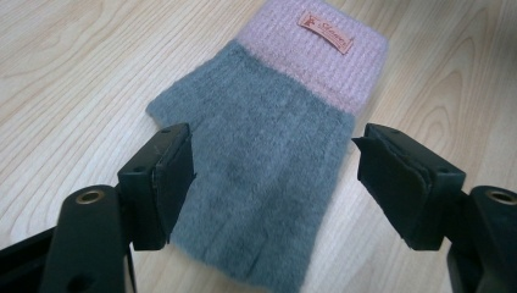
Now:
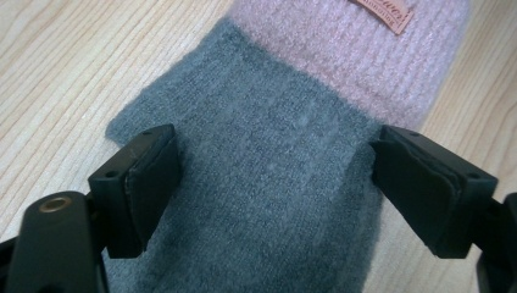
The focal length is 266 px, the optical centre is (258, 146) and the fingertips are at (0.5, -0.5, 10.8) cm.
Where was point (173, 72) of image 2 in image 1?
[197, 72]
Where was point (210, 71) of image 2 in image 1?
[222, 72]
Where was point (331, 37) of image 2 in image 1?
[301, 53]
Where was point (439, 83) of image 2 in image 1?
[371, 86]
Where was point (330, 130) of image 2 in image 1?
[301, 111]
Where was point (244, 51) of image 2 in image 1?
[246, 61]
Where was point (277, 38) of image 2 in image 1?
[267, 52]
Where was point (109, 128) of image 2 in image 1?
[149, 106]
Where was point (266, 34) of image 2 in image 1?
[260, 50]
